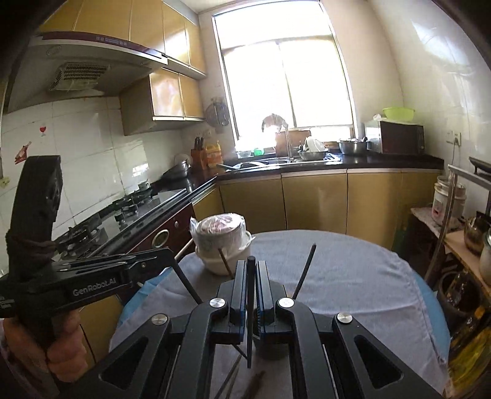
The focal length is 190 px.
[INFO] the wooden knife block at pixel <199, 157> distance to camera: 164.7cm.
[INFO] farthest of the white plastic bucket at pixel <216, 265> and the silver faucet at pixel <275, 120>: The silver faucet.
